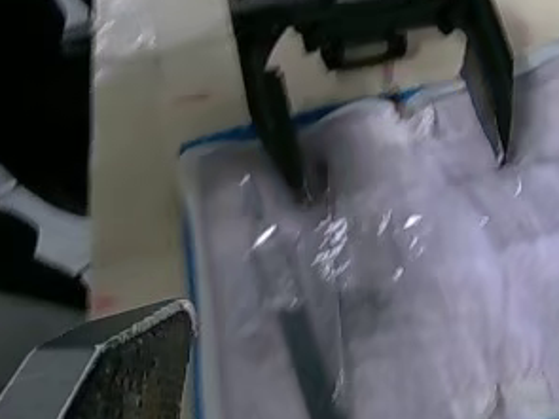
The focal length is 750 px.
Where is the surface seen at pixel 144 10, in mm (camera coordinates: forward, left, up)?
(395, 67, 100)

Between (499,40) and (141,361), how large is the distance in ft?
0.727

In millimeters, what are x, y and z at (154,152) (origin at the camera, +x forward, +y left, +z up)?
(311, 50, 23)

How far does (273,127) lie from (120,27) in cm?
15.4

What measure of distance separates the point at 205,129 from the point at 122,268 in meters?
0.075

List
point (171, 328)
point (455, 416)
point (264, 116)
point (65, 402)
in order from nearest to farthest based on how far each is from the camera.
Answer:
point (65, 402) < point (171, 328) < point (455, 416) < point (264, 116)

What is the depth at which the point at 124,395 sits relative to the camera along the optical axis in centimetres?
7.7

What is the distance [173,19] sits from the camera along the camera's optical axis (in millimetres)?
385

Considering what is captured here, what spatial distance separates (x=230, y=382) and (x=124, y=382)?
0.153 m

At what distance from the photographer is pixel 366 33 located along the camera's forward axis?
28.7 centimetres

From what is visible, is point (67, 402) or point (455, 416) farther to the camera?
point (455, 416)

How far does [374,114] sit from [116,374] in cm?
23.4

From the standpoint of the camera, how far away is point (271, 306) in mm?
241

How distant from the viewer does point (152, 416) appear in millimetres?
85

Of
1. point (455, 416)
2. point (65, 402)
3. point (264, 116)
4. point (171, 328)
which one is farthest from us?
point (264, 116)

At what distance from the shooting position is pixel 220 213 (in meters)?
0.275

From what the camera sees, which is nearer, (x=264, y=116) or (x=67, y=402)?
(x=67, y=402)

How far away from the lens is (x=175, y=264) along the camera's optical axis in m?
0.265

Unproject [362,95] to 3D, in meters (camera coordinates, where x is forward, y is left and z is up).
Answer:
(0.309, -0.035, 0.047)

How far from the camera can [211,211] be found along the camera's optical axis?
277 mm

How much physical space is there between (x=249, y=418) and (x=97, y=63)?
0.703 feet

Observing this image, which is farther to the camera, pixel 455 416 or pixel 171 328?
pixel 455 416

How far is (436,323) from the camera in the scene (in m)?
0.224
